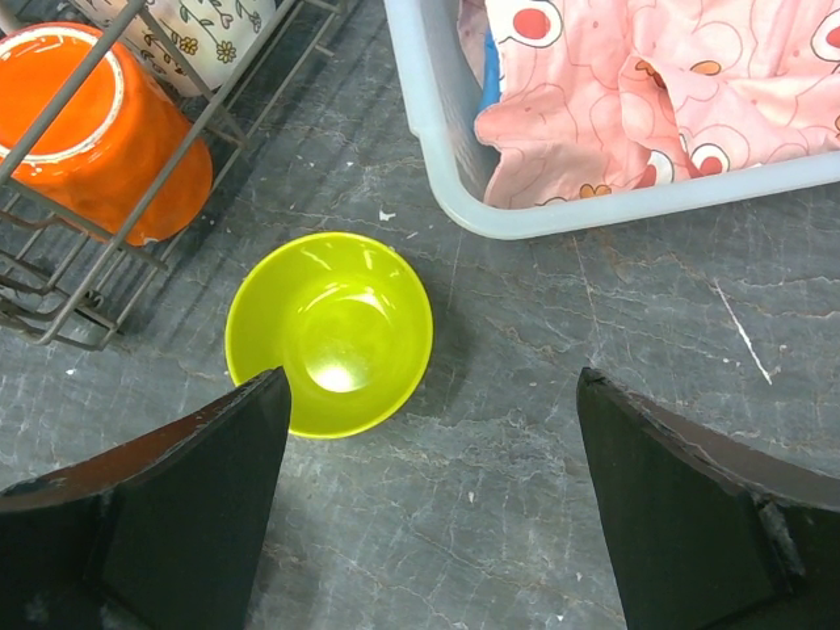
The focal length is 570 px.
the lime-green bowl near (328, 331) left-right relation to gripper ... Left
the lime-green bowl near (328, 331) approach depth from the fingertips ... 13.1 cm
